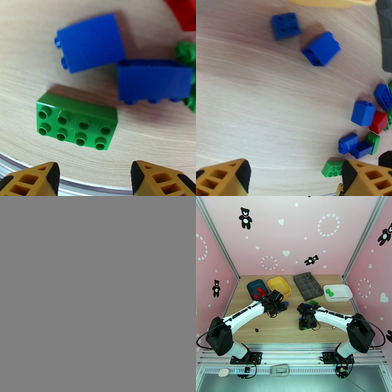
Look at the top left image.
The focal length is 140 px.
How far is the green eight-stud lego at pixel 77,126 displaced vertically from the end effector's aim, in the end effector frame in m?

0.023m up

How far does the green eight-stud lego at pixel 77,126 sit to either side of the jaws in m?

0.014m to the left

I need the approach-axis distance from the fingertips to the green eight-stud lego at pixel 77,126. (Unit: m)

0.023m

